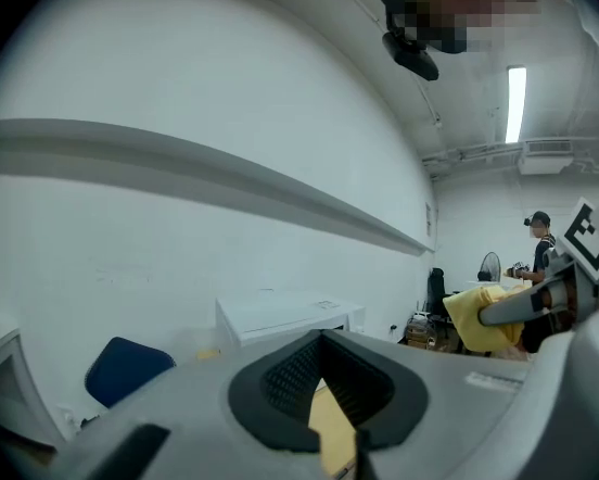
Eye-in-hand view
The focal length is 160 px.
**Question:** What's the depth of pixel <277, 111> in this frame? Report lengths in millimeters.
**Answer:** Around 645 millimeters

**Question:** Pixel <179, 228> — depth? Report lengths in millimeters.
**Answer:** Around 564 millimeters

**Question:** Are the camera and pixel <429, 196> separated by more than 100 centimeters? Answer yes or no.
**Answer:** Yes

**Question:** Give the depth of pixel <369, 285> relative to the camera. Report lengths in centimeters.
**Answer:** Around 128.7 centimeters

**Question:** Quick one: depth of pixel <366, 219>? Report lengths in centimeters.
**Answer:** Around 117.4 centimeters

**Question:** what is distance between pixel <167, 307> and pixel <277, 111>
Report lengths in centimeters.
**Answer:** Around 92.7 centimeters

